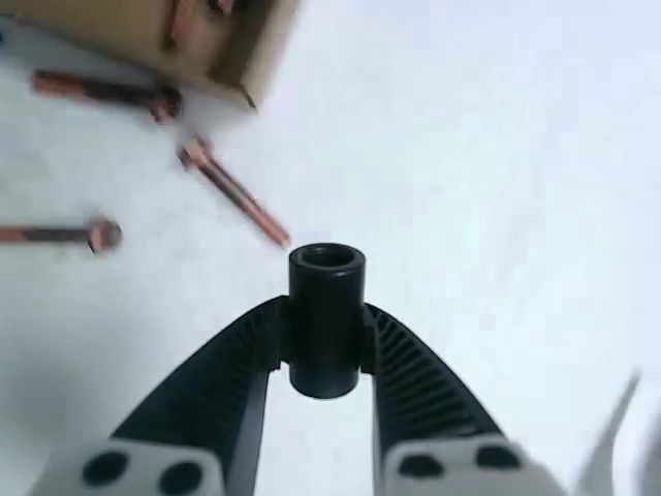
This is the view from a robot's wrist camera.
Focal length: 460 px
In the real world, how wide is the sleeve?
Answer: The sleeve: about 0.022m.
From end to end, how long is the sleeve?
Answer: 0.044m, roughly.
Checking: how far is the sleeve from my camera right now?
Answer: 0.121m from the camera.
